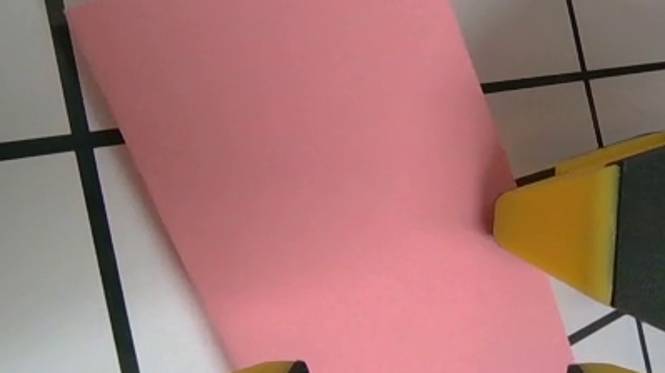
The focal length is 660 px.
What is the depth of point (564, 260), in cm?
17.0
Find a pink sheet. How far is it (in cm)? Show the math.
Position in the image: (299, 182)
Opposite edges: (205, 310), (493, 205)
Apparent span = sqrt((493 - 205)^2 + (310 - 205)^2) = 307 px
Real span ≈ 8.5 cm
Distance from the camera = focal length * real span / apparent span = 660 * 8.5 / 307 = 18.3 cm
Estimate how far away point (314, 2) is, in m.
0.174
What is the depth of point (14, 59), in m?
0.145
